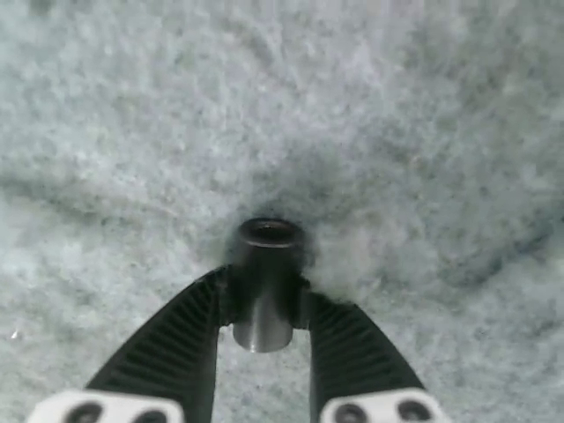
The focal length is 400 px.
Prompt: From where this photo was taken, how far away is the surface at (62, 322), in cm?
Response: 12.8

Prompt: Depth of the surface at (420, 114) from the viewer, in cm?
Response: 10.3

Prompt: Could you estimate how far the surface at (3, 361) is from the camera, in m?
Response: 0.134

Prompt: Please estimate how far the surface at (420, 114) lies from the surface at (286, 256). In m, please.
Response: 0.051

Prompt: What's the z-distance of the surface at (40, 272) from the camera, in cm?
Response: 12.2

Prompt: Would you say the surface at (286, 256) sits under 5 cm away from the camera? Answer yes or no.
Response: No.

